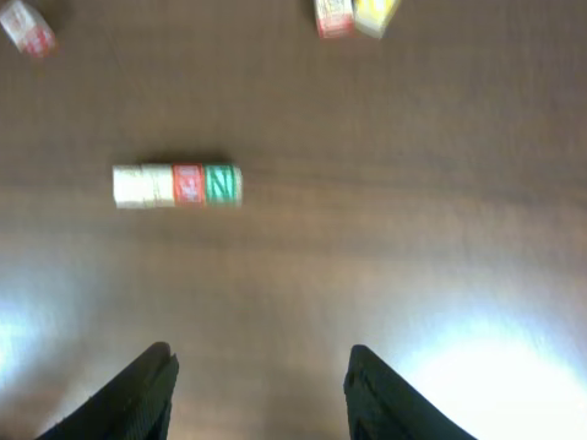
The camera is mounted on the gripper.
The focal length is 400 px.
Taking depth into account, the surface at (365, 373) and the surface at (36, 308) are 46.2 cm apart.
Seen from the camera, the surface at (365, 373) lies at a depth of 8.0 cm.
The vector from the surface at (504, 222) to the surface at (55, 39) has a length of 49.3 cm.
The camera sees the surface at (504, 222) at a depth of 39.2 cm.
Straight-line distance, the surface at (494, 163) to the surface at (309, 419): 31.3 cm.
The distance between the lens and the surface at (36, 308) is 42.2 cm.
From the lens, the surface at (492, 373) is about 40.2 cm away.
